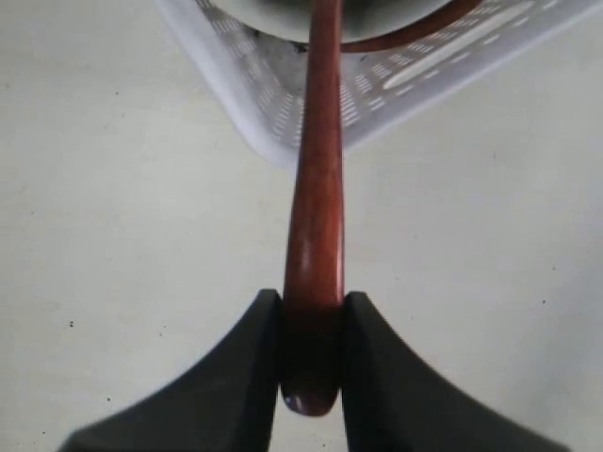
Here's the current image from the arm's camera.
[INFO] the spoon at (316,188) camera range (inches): 4
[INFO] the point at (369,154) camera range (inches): 9
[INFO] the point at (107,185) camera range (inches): 9
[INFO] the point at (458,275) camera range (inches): 10
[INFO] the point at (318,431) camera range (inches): 12
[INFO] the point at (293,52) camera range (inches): 8
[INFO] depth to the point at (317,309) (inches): 4
